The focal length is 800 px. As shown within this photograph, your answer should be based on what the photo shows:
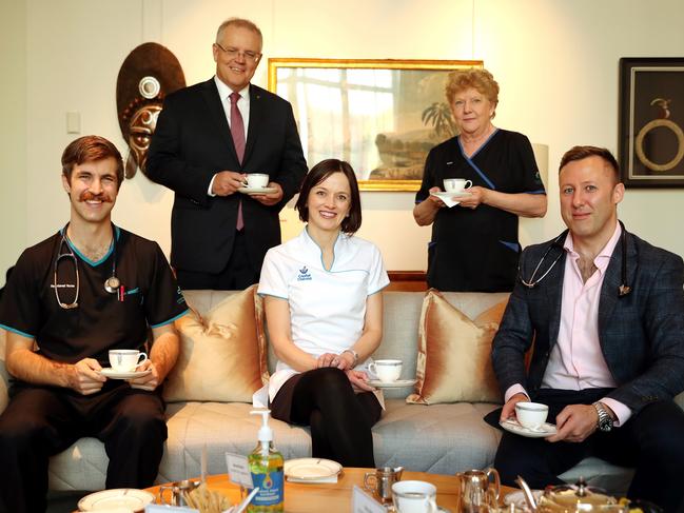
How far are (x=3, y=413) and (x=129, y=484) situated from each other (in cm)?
44

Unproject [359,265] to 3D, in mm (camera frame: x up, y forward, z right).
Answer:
(-34, 2850, 64)

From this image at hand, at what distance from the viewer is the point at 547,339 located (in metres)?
2.61

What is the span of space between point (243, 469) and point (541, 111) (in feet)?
12.0

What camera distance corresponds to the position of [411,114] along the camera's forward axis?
473 cm

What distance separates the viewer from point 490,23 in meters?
4.76

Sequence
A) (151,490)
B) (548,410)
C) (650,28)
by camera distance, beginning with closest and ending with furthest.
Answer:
(151,490) → (548,410) → (650,28)

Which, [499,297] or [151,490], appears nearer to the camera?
[151,490]

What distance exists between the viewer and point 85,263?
2624mm

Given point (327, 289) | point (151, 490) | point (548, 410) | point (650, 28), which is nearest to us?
point (151, 490)

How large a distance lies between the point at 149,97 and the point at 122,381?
247cm

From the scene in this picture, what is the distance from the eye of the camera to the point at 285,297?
9.13 ft

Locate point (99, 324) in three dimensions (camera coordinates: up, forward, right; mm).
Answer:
(-223, 2606, -788)

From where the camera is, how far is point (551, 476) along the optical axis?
7.61 ft

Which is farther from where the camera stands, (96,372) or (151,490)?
(96,372)

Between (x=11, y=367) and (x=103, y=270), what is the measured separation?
0.41 metres

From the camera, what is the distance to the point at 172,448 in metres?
2.50

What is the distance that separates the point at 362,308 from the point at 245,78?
1133mm

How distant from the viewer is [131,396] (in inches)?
98.7

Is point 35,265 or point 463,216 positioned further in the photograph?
point 463,216

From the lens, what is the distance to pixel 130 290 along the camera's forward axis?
2.66 metres

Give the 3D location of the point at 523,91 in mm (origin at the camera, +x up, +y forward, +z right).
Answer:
(987, 4781, 1082)

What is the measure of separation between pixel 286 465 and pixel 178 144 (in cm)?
177
